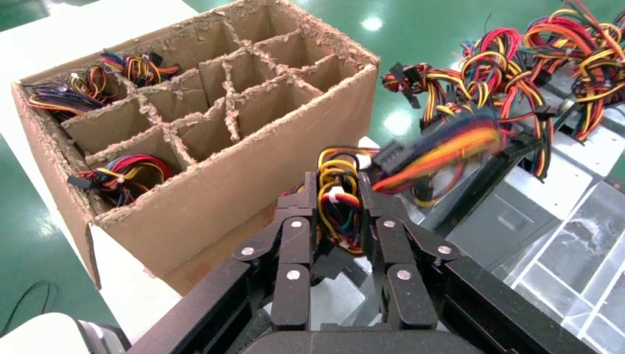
The actual distance between pixel <27, 226> and pixel <165, 63> is close to 1.32 m.
Of pixel <537, 190> and pixel <165, 63>, the shallower in depth is pixel <537, 190>.
Of pixel <585, 259> and pixel <27, 226>, the lower depth value goes to pixel <585, 259>.
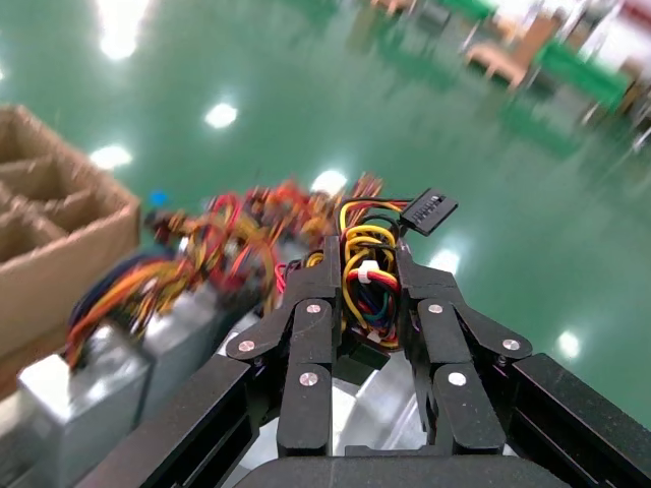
The actual distance between pixel <69, 461> and pixel <199, 336> is close to 0.16 m.
Of pixel <49, 345> and pixel <69, 461>, the shallower in depth is pixel <69, 461>.
Of pixel <212, 263> and pixel <318, 242>, the lower depth value goes to pixel <212, 263>.
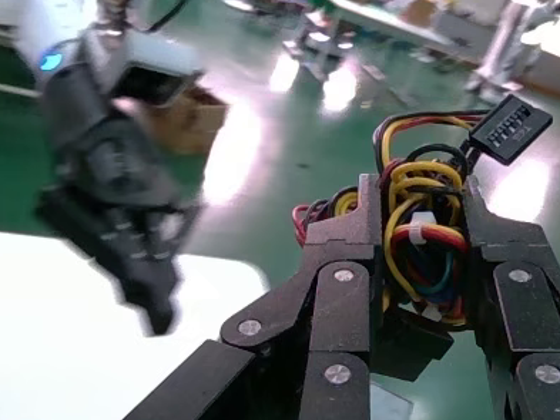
The actual distance between pixel <198, 315> and pixel <30, 406> is close to 0.30 m.
Of pixel <30, 406> and pixel <61, 325>, the shallower in depth is pixel <30, 406>.
Of pixel <34, 316> and pixel <86, 73>, the lower depth value goes to pixel <86, 73>.
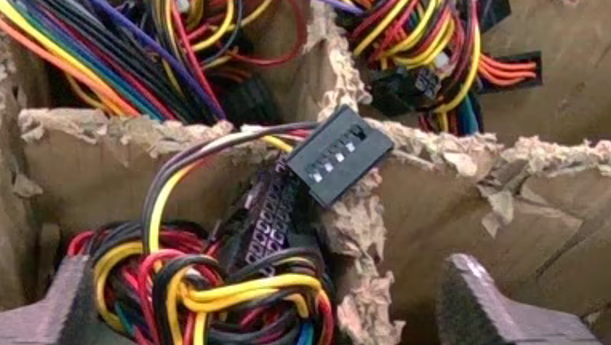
The actual distance between pixel <512, 66> and pixel <591, 87> is close to 0.06 m.
Of pixel <315, 5> and pixel <167, 269>, the shallower in depth is pixel <167, 269>.
Of pixel <341, 67> and pixel <591, 87>, the lower depth value goes to pixel <341, 67>.
